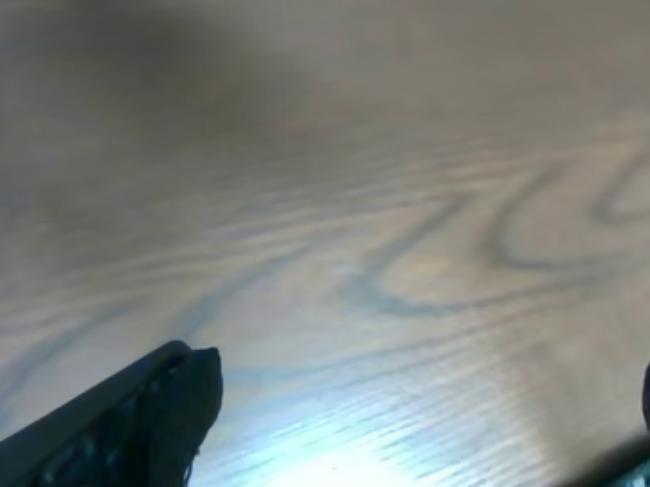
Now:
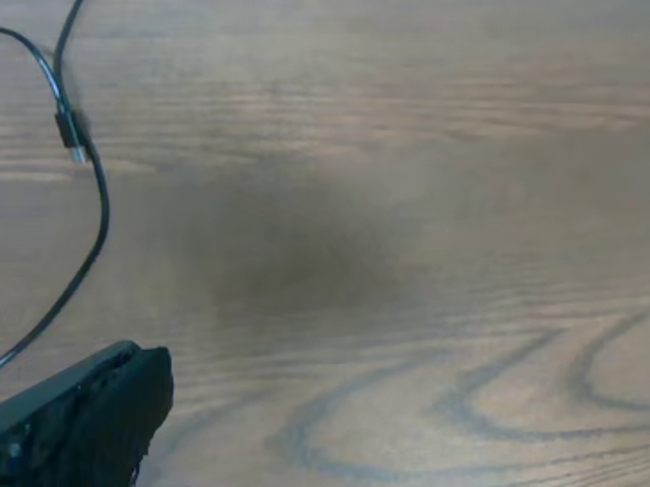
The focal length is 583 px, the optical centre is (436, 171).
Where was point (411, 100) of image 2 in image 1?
out of view
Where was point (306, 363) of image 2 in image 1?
[180, 261]
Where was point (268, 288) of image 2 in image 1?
[118, 174]
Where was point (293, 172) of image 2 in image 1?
[130, 16]
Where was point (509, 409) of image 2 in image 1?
[420, 284]
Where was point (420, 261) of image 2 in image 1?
[310, 125]
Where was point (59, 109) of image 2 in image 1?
out of view
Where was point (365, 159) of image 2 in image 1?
out of view
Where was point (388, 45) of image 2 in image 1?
out of view
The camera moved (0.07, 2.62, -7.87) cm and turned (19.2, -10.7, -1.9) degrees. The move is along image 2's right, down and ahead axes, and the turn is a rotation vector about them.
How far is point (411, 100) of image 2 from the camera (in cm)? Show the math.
Match in image 1: out of view, so can't triangulate
Depth by eye ≈ 53.4 cm
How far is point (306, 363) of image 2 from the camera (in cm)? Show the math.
Match in image 1: (180, 261)
Lens distortion: small
Without the rotation = (180, 261) rotated by (-19.2, 10.7, 1.9) degrees = (275, 460)
Shift in y = 460 − 363 = 97 px
Pixels from centre = 460 − 171 = 289 px
Depth = (focal length × move down − pixels from centre × move ahead) / shift = (583 × 2.62 − 289 × (-7.87)) / 97 = (1527.46 − (-2274.43)) / 97 = 3801.89 / 97 = 39.2 cm
